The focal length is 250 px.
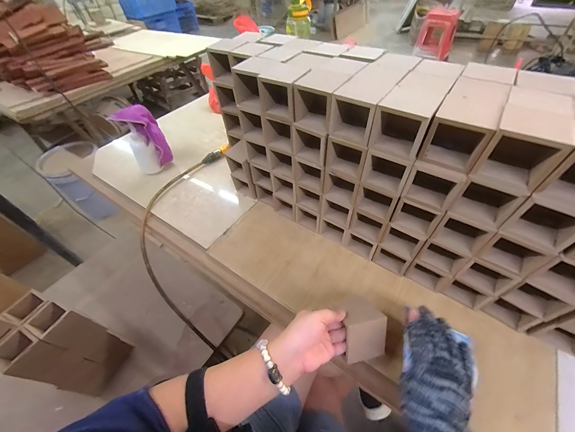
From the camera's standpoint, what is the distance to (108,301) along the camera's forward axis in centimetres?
75.7

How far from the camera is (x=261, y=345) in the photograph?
305mm

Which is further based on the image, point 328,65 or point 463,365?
point 328,65

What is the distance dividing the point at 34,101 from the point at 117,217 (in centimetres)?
73.1

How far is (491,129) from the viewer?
0.259 meters

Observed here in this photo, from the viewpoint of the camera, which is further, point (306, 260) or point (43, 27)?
point (43, 27)

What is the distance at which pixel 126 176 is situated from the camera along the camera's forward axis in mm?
699

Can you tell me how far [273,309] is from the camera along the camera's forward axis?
454 mm

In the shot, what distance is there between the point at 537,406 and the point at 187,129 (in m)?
1.086

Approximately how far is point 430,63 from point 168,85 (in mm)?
2582

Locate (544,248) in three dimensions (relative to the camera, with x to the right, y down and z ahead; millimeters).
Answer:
(307, 39, 297)

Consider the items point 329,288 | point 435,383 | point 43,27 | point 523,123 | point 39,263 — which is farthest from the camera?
point 39,263

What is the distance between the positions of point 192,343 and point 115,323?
251mm

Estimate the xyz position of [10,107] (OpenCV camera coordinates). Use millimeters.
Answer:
(-1128, -441, 1012)

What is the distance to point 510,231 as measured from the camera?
0.308 metres

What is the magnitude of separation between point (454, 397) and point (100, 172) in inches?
34.94

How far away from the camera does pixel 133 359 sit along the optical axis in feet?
2.148

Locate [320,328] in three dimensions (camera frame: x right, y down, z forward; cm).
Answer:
(4.2, 14.1, 31.1)

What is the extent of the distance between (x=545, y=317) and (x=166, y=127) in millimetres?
1071

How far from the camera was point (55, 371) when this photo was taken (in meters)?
0.500

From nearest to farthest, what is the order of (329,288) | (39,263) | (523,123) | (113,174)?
(523,123), (329,288), (113,174), (39,263)

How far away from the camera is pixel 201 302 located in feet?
2.461

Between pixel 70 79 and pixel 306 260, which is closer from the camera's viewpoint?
pixel 306 260
